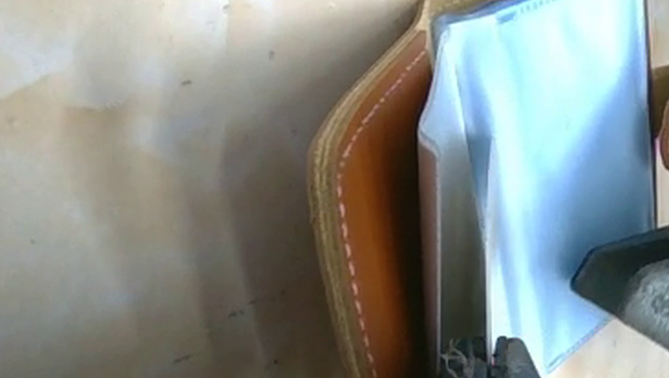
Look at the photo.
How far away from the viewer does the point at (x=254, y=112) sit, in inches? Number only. 5.2
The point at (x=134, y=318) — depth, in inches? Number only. 4.5
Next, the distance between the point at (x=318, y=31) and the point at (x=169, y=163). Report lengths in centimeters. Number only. 3.9
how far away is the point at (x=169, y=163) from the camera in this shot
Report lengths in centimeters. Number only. 11.9
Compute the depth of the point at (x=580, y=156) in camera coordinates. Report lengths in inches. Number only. 7.2
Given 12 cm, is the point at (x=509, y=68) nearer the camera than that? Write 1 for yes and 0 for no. 0
